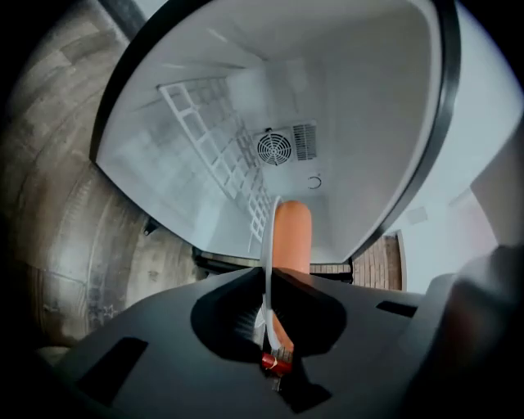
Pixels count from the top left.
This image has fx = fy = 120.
breadth of the round fan grille at pixel column 274, row 150: 0.078 m
which farther the sausage at pixel column 292, row 238 vs the round fan grille at pixel column 274, row 150: the round fan grille
